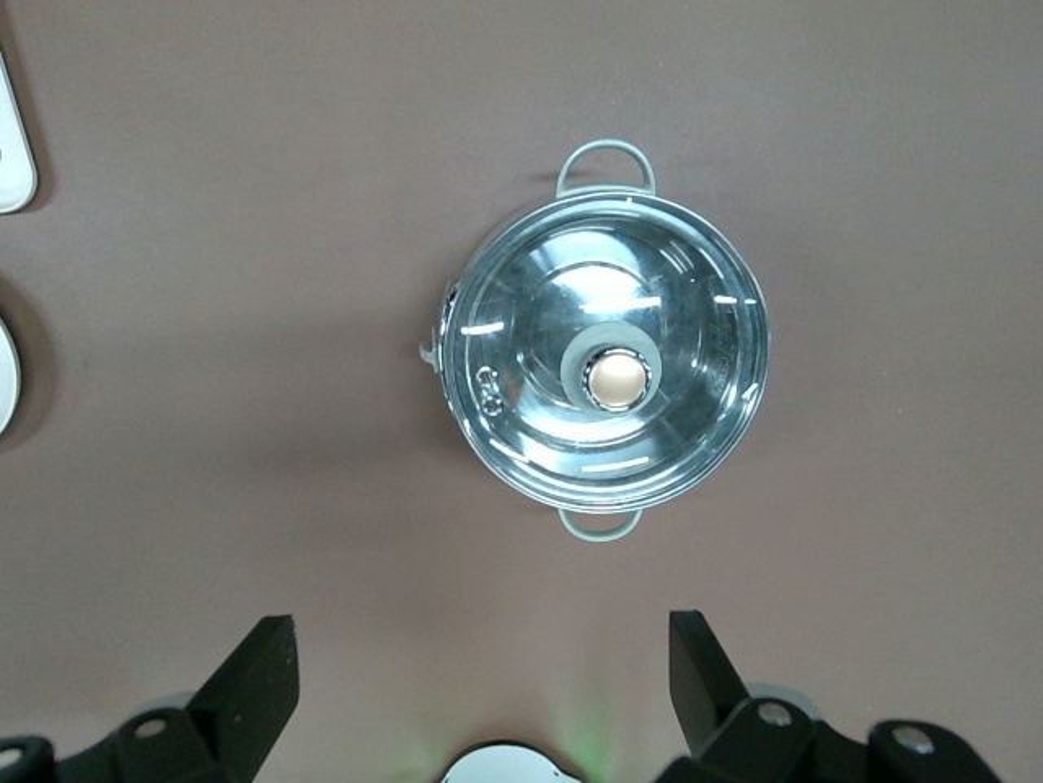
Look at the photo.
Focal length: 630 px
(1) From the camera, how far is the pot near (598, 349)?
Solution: about 41.4 cm
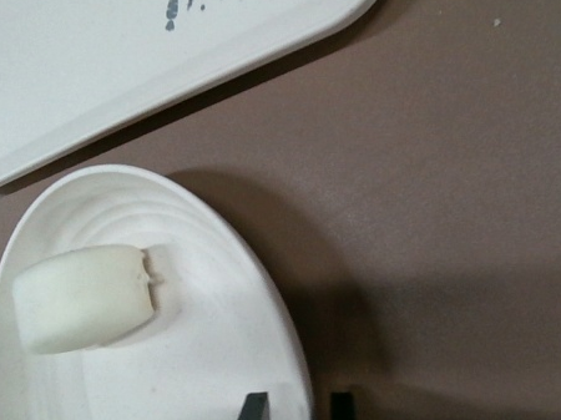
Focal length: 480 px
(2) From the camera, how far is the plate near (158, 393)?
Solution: about 19.7 cm
